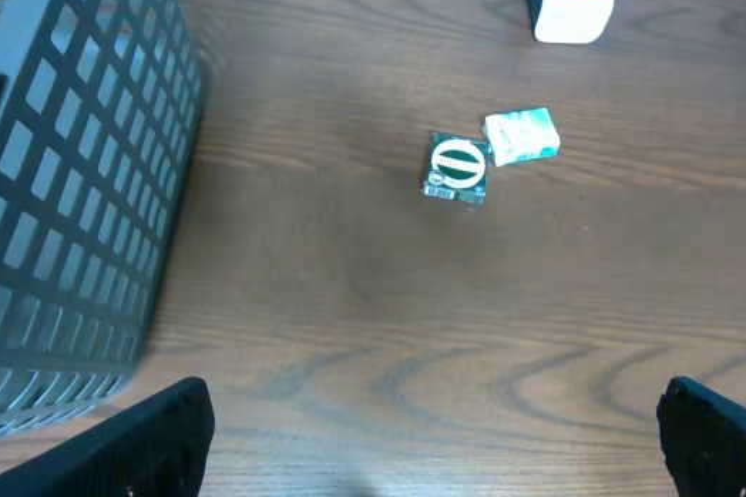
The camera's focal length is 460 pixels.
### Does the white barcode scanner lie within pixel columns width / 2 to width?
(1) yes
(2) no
1

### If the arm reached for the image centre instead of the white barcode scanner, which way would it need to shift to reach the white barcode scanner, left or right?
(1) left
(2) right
2

